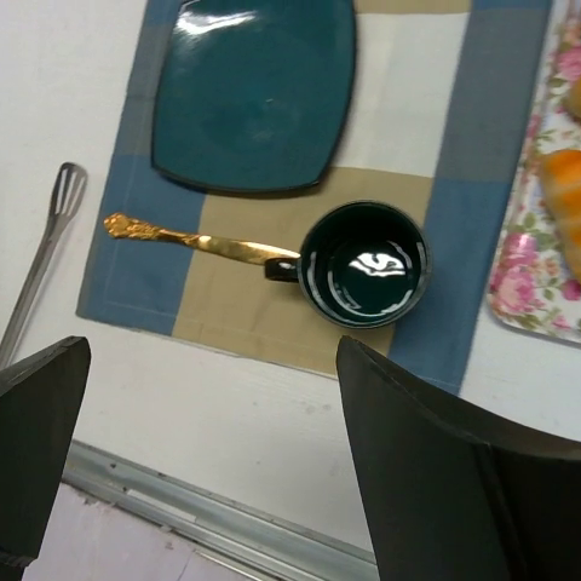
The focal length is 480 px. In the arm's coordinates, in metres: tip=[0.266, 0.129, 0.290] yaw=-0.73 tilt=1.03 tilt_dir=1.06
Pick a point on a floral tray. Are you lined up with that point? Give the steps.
Floral tray: pixel (536, 297)
Going straight down, the gripper lands at: (335, 348)
Offset right in the picture ≈ 0.152 m
Offset up in the picture ≈ 0.039 m
Picture right, in the arm's axes = (cos(yaw), sin(yaw)) = (cos(-0.73), sin(-0.73)) = (0.745, -0.667)
Picture up, in the arm's axes = (-sin(yaw), cos(yaw)) = (0.667, 0.745)
Move = offset right × picture right + offset up × picture up = 0.152 × (0.745, -0.667) + 0.039 × (0.667, 0.745) = (0.139, -0.072) m
Goal = tip + move = (0.266, 0.129) + (0.139, -0.072) = (0.405, 0.057) m
Length of the move = √(0.139² + (-0.072)²) = 0.157 m
Lined up (within 0.02 m)? 0.157 ≥ 0.02, so no
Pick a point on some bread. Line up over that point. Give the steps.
Bread: pixel (579, 187)
Going straight down, the gripper lands at: (335, 348)
Offset right in the picture ≈ 0.173 m
Offset up in the picture ≈ 0.111 m
Picture right, in the arm's axes = (cos(yaw), sin(yaw)) = (cos(-0.73), sin(-0.73)) = (0.745, -0.667)
Picture up, in the arm's axes = (-sin(yaw), cos(yaw)) = (0.667, 0.745)
Move = offset right × picture right + offset up × picture up = 0.173 × (0.745, -0.667) + 0.111 × (0.667, 0.745) = (0.203, -0.033) m
Goal = tip + move = (0.266, 0.129) + (0.203, -0.033) = (0.469, 0.096) m
Length of the move = √(0.203² + (-0.033)²) = 0.206 m
Already lined up (within 0.02 m)? 0.206 ≥ 0.02, so no
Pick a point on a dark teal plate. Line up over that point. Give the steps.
Dark teal plate: pixel (259, 72)
Going straight down, the gripper lands at: (335, 348)
Offset right in the picture ≈ -0.061 m
Offset up in the picture ≈ 0.249 m
Picture right, in the arm's axes = (cos(yaw), sin(yaw)) = (cos(-0.73), sin(-0.73)) = (0.745, -0.667)
Picture up, in the arm's axes = (-sin(yaw), cos(yaw)) = (0.667, 0.745)
Move = offset right × picture right + offset up × picture up = -0.061 × (0.745, -0.667) + 0.249 × (0.667, 0.745) = (0.121, 0.226) m
Goal = tip + move = (0.266, 0.129) + (0.121, 0.226) = (0.387, 0.355) m
Length of the move = √(0.121² + 0.226²) = 0.256 m
Already lined up (within 0.02 m)? 0.256 ≥ 0.02, so no
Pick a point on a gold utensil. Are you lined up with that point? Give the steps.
Gold utensil: pixel (122, 226)
Going straight down, the gripper lands at: (335, 348)
Offset right in the picture ≈ -0.211 m
Offset up in the picture ≈ 0.121 m
Picture right, in the arm's axes = (cos(yaw), sin(yaw)) = (cos(-0.73), sin(-0.73)) = (0.745, -0.667)
Picture up, in the arm's axes = (-sin(yaw), cos(yaw)) = (0.667, 0.745)
Move = offset right × picture right + offset up × picture up = -0.211 × (0.745, -0.667) + 0.121 × (0.667, 0.745) = (-0.076, 0.231) m
Goal = tip + move = (0.266, 0.129) + (-0.076, 0.231) = (0.190, 0.360) m
Length of the move = √((-0.076)² + 0.231²) = 0.243 m
Lined up (within 0.02 m)? 0.243 ≥ 0.02, so no
